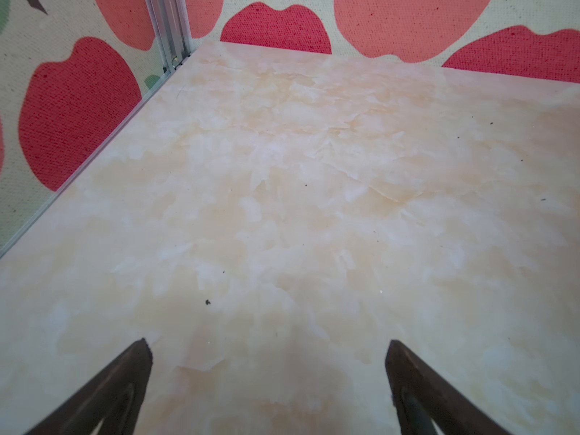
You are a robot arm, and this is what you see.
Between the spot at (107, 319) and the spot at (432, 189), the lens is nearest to the spot at (107, 319).
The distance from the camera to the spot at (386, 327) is 15.0 centimeters.
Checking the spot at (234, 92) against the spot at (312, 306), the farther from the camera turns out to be the spot at (234, 92).
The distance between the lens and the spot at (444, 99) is 31.2 centimeters.
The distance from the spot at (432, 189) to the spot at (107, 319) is 25.7 centimeters.
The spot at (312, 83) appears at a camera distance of 31.4 centimeters.
